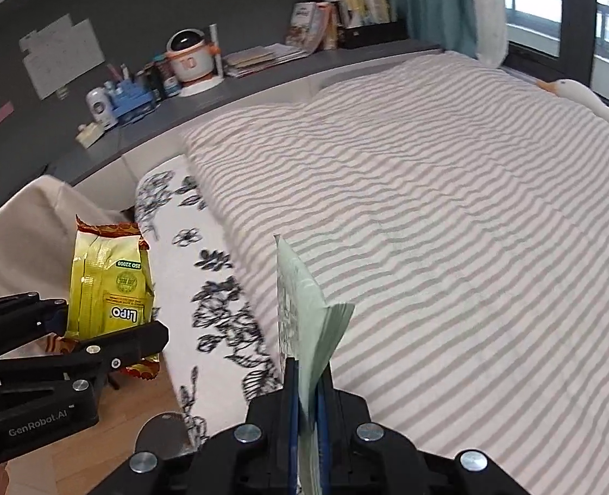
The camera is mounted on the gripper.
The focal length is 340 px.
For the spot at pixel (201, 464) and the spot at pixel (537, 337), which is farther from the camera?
spot at pixel (537, 337)
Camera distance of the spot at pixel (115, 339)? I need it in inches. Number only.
5.5
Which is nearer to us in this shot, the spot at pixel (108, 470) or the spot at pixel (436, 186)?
spot at pixel (436, 186)
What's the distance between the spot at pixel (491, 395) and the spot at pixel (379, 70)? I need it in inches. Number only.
44.4
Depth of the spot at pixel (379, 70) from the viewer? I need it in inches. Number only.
42.4
